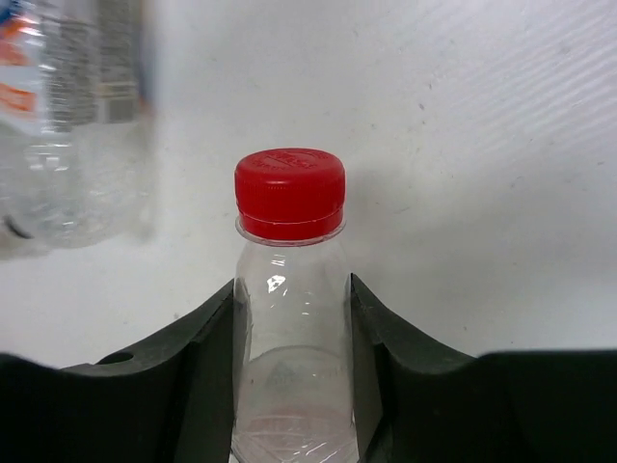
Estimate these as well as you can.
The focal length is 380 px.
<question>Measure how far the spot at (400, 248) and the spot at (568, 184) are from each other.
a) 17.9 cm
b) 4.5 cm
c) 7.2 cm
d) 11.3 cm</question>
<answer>c</answer>
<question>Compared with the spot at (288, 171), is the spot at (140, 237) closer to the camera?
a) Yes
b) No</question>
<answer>b</answer>
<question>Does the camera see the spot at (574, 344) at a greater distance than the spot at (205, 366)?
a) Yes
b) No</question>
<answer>a</answer>
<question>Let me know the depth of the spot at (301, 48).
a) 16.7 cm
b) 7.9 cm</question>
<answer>a</answer>
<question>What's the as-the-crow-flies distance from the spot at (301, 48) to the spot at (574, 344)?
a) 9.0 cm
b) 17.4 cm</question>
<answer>b</answer>
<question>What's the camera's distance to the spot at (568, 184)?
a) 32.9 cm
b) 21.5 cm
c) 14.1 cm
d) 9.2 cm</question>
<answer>c</answer>
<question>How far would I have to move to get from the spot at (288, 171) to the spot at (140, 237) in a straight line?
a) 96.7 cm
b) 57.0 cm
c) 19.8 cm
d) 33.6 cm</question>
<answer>c</answer>
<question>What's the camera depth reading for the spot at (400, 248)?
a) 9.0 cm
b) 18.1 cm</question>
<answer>b</answer>
